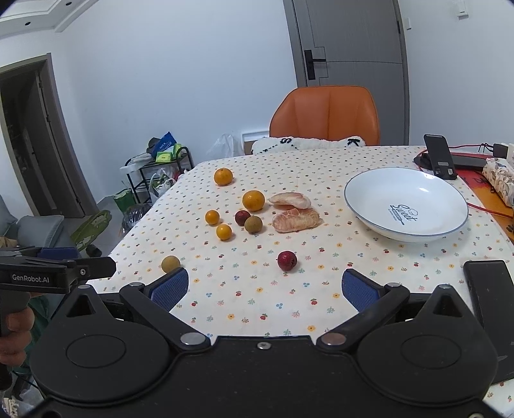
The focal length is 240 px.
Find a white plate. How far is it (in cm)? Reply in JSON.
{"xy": [407, 205], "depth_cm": 35.2}
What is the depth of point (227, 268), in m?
0.313
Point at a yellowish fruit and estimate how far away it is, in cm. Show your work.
Location: (254, 199)
Edge pixels: (242, 200), (264, 200)
Apparent span = 264 - 242 = 22 px
Real span ≈ 3.9 cm
Depth = focal length × real span / apparent span = 240 × 3.9 / 22 = 42.5 cm
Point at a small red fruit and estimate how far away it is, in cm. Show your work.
Location: (286, 260)
Edge pixels: (279, 253), (293, 267)
Apparent span = √((293 - 279)² + (267 - 253)²) = 20 px
Real span ≈ 2.5 cm
Depth = focal length × real span / apparent span = 240 × 2.5 / 20 = 30.0 cm
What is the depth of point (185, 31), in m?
1.446
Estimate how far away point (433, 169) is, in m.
0.421
